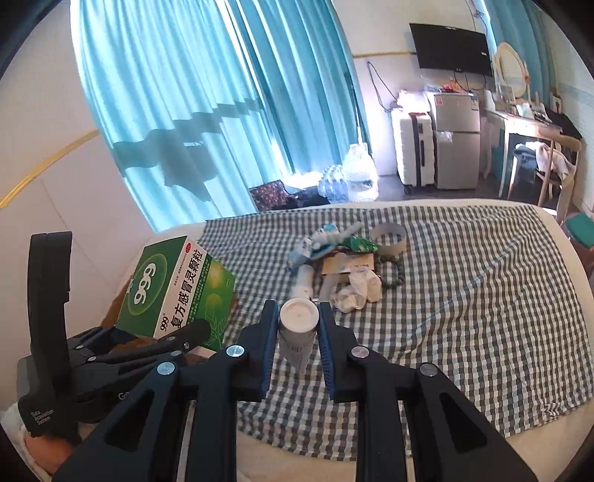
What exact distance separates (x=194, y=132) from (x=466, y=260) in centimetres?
143.1

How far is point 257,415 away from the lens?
29.5cm

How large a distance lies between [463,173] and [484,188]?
0.287 metres

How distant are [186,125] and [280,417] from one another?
1396 mm

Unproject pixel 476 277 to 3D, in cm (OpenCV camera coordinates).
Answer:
(35.5, 5.8, 35.0)

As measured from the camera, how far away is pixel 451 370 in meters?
0.261

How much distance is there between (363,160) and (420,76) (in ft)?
3.214

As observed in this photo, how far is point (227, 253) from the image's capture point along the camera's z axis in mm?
634

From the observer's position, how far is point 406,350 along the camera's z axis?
313 millimetres

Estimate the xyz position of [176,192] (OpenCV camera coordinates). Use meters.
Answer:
(-0.641, -0.300, 1.075)

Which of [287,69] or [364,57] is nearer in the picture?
[364,57]

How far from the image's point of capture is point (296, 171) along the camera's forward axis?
235.8 cm

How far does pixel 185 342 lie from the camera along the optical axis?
136mm

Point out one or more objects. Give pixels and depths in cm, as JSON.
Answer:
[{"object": "white suitcase", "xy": [412, 148], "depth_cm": 143.7}, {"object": "tape roll", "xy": [388, 237], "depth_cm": 50.9}, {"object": "small fridge", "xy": [456, 145], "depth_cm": 129.0}, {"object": "white tube", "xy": [299, 333], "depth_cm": 10.2}, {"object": "green medicine box", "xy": [174, 289], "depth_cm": 15.4}]

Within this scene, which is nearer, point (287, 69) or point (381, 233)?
point (381, 233)

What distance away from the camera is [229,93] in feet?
4.845

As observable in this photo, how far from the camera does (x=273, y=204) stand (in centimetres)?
187.9

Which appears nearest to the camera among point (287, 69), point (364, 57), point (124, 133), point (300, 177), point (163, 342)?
point (163, 342)
